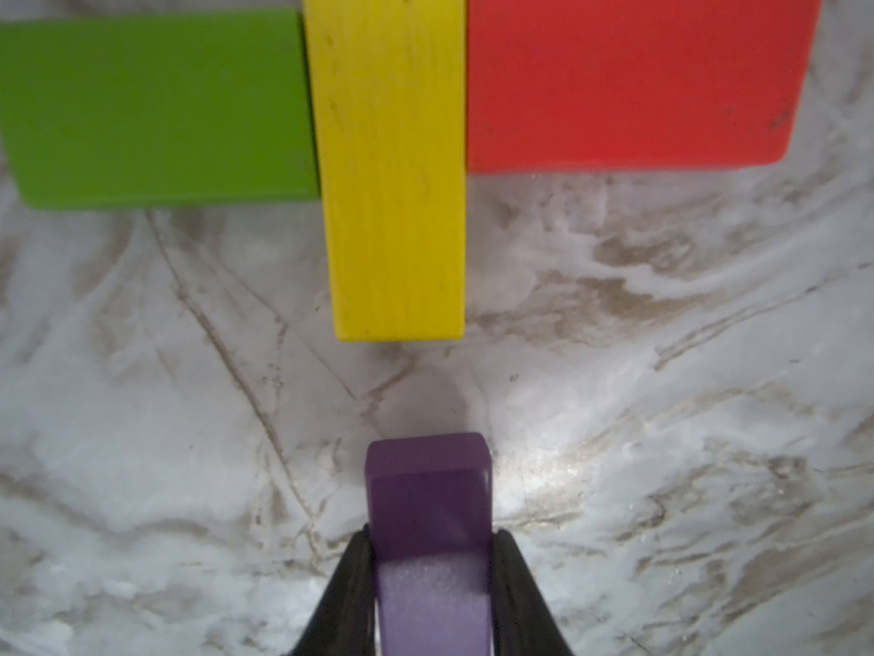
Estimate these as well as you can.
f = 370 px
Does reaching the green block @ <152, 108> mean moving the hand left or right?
left
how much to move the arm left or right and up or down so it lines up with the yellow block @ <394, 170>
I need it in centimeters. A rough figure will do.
left by 1, then up by 8
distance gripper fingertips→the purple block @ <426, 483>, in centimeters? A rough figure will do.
2
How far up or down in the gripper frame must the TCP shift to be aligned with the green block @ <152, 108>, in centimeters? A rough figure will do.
up by 9
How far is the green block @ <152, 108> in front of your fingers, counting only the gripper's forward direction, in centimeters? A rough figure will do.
2
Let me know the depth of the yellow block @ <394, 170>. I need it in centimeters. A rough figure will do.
7
